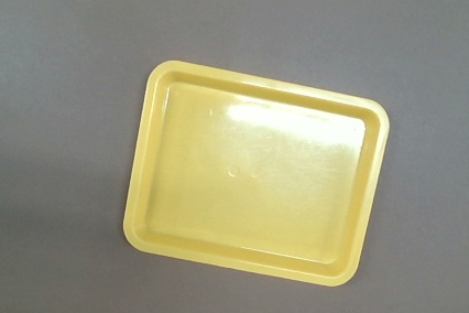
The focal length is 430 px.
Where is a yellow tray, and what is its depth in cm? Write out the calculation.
Location: (255, 172)
Edge pixels: (135, 151), (372, 197)
Size in pixels = sqrt((372 - 135)**2 + (197 - 151)**2) = 241 px
Actual size ~ 33.3 cm
Depth = focal length * actual size / size in pixels = 430 * 33.3 / 241 = 59.4 cm
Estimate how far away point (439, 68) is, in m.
0.59
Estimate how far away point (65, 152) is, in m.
0.60
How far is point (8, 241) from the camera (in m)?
0.62
